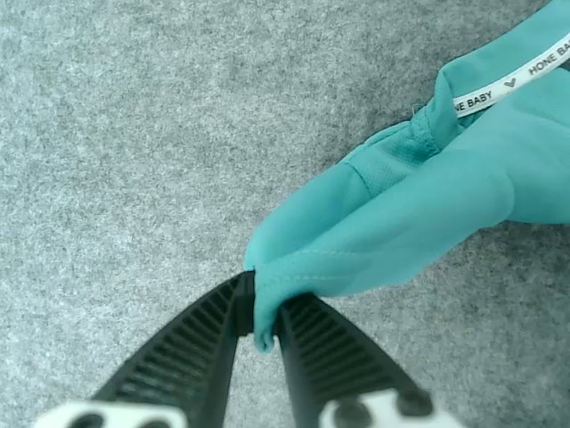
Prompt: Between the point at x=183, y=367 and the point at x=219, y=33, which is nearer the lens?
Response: The closer one is the point at x=183, y=367.

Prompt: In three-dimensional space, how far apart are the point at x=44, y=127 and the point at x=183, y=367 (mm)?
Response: Roughly 203 mm.

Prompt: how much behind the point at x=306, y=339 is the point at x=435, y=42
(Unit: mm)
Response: Approximately 100 mm.

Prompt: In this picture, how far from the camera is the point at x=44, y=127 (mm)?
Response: 233 mm from the camera.

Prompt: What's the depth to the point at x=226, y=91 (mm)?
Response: Roughly 217 mm.

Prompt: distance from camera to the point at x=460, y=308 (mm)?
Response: Roughly 213 mm from the viewpoint.

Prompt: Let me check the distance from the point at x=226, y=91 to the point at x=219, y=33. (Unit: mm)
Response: Best guess: 30 mm.

